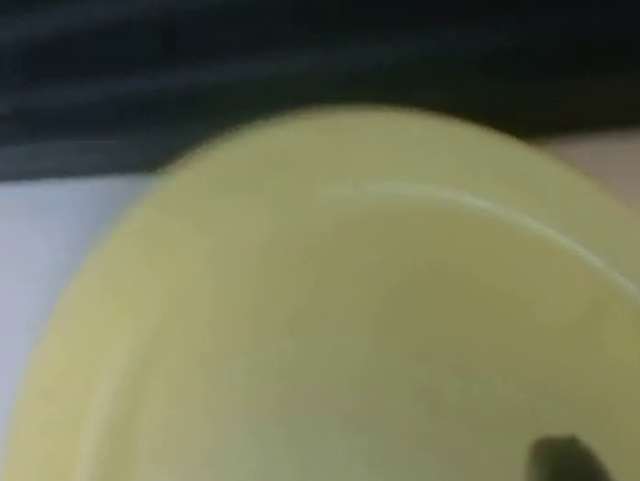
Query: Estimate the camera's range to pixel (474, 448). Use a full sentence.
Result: The camera depth at pixel (474, 448) is 0.210 metres.
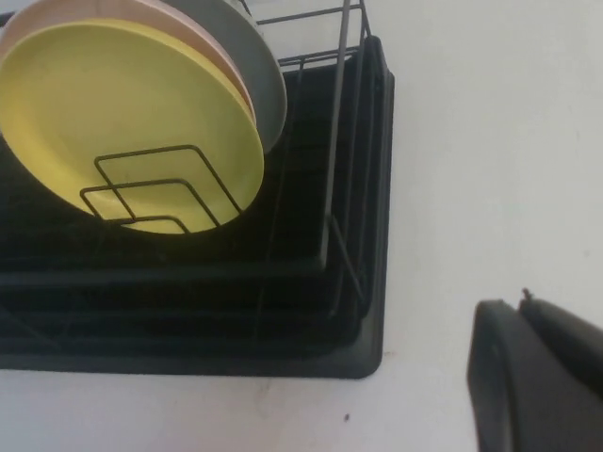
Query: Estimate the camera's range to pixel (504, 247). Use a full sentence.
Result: The camera depth at pixel (504, 247) is 0.393 metres.
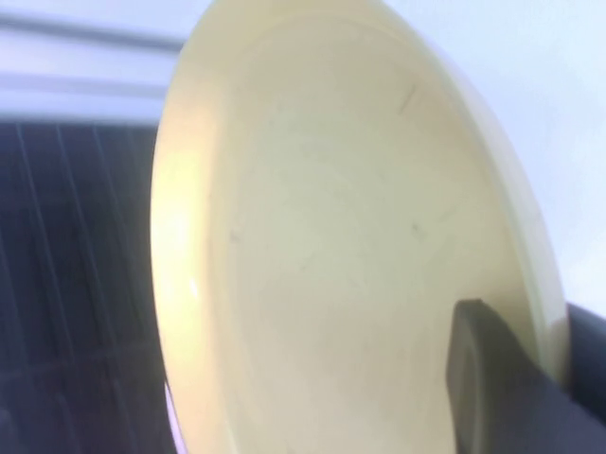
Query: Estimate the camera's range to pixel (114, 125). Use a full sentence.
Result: The camera depth at pixel (114, 125) is 0.520 metres.
